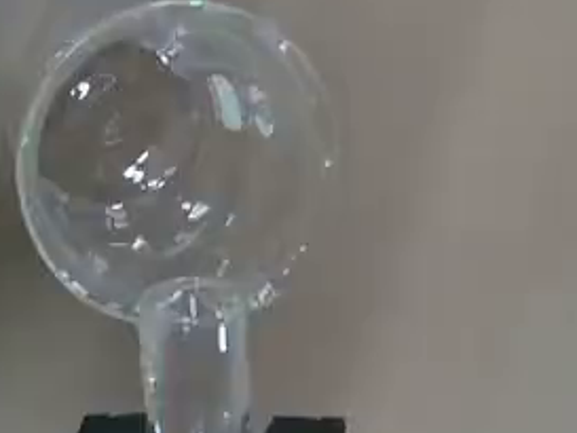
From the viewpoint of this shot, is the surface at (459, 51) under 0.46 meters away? Yes.
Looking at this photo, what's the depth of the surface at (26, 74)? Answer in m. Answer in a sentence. The surface at (26, 74) sits about 0.261 meters away.
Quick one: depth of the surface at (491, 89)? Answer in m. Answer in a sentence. I'd estimate 0.329 meters.
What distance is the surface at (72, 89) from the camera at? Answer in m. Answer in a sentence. The camera is 0.255 meters from the surface at (72, 89).
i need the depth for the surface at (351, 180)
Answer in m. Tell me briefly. 0.315 meters.
